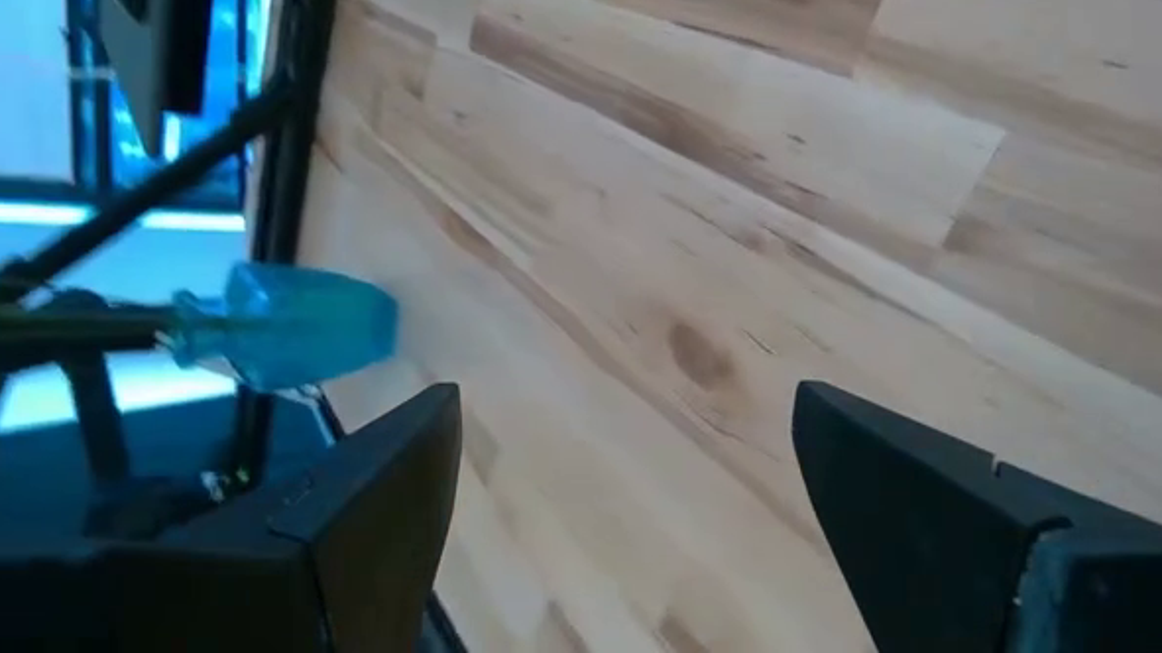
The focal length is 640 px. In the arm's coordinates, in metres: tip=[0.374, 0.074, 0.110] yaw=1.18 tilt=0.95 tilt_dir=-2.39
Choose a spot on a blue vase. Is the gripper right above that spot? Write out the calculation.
Blue vase: pixel (290, 323)
Going straight down, the gripper lands at: (935, 360)
Gap right in the image ≈ -0.342 m
Gap up in the image ≈ -0.001 m
Image right, in the arm's axes = (cos(yaw), sin(yaw)) = (cos(1.18), sin(1.18)) = (0.381, 0.925)
Image up, in the arm's axes = (-sin(yaw), cos(yaw)) = (-0.925, 0.381)
Move = gap right × image right + gap up × image up = -0.342 × (0.381, 0.925) + (-0.001) × (-0.925, 0.381) = (-0.129, -0.317) m
Goal = tip + move = (0.374, 0.074) + (-0.129, -0.317) = (0.245, -0.243) m
Length of the move = √((-0.129)² + (-0.317)²) = 0.342 m
Lined up (within 0.02 m)? 0.342 ≥ 0.02, so no
